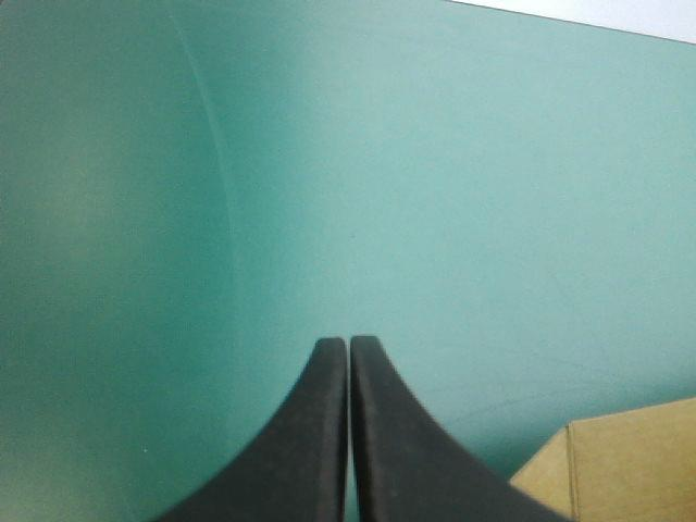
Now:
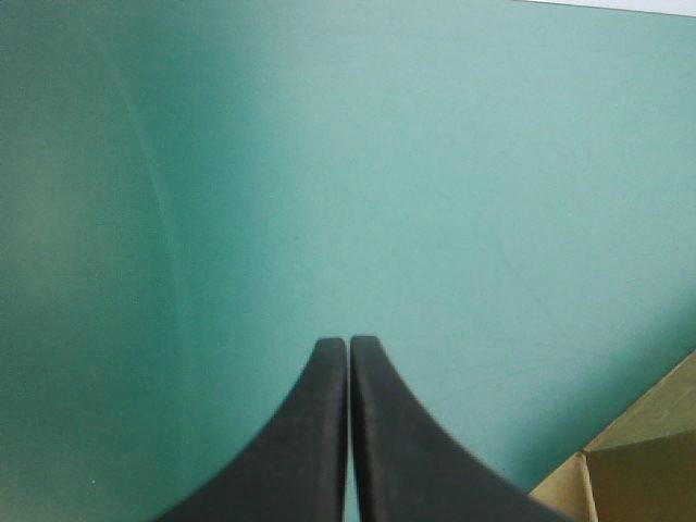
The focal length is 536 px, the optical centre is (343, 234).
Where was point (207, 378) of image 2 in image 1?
[259, 364]
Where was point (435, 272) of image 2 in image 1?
[484, 285]
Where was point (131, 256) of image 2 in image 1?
[196, 238]
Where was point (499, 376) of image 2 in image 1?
[539, 394]
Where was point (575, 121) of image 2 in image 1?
[633, 149]
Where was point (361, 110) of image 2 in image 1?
[424, 118]
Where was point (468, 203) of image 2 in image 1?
[521, 221]
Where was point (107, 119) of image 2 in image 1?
[182, 104]
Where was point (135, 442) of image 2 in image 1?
[189, 416]
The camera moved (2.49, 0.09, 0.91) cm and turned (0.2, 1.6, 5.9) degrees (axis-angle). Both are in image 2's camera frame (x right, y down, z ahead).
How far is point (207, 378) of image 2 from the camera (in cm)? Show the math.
Match in image 1: (259, 364)
Lens distortion: small
Corrected for the turn = (259, 364) rotated by (-0.2, -1.6, -5.9) degrees = (258, 375)
Parallax in x = 258 − 207 = 51 px
Pixels from centre = 258 − 343 = -85 px
Depth = (focal length × move right − pixels from centre × move ahead) ÷ parallax = (536 × 2.49 − (-85) × 0.91) ÷ 51 = (1334.64 − (-77.35)) ÷ 51 = 1411.99 ÷ 51 = 27.7 cm
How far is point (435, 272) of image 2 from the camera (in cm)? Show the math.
Match in image 1: (484, 285)
Lens distortion: small
Corrected for the turn = (484, 285) rotated by (-0.2, -1.6, -5.9) degrees = (473, 273)
Parallax in x = 473 − 435 = 38 px
Pixels from centre = 473 − 343 = 130 px
Depth = (focal length × move right − pixels from centre × move ahead) ÷ parallax = (536 × 2.49 − 130 × 0.91) ÷ 38 = (1334.64 − 118.3) ÷ 38 = 1216.34 ÷ 38 = 32.0 cm
